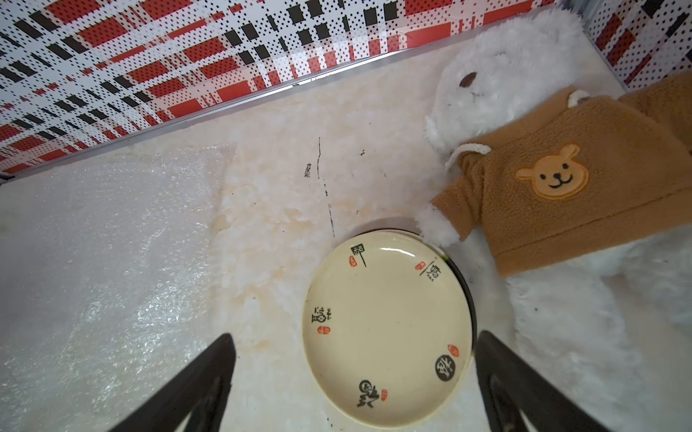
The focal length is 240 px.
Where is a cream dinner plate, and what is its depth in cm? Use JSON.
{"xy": [387, 312], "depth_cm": 24.6}
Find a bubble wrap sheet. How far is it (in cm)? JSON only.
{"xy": [104, 243], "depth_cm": 38.1}
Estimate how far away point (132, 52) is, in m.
0.385
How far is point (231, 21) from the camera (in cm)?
36.6
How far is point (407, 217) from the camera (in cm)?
28.3
